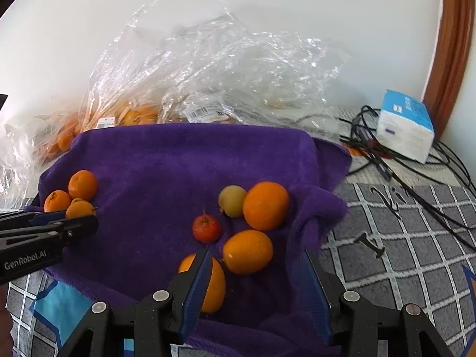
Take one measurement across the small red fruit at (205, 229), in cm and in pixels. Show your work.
Physical span ≈ 2.4 cm
Endpoints: (191, 229), (221, 229)
Apparent span = 221 - 191 = 30 px
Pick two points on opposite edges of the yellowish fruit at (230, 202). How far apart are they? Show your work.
Physical span ≈ 2.7 cm
Endpoints: (228, 216), (234, 185)
Apparent span = sqrt((234 - 228)^2 + (216 - 185)^2) = 32 px
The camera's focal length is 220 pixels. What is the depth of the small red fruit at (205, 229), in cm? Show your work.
Distance = focal length * physical span / apparent span = 220 * 2.4 / 30 = 17.6 cm
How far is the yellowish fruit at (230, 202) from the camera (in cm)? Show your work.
Distance = focal length * physical span / apparent span = 220 * 2.7 / 32 = 18.6 cm
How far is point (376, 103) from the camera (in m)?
0.362
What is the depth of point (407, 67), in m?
0.298
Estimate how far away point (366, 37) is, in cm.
27.0
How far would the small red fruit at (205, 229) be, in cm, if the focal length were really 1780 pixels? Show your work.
Distance = focal length * physical span / apparent span = 1780 * 2.4 / 30 = 142.4 cm
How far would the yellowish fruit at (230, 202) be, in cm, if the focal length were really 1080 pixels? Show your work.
Distance = focal length * physical span / apparent span = 1080 * 2.7 / 32 = 91.1 cm
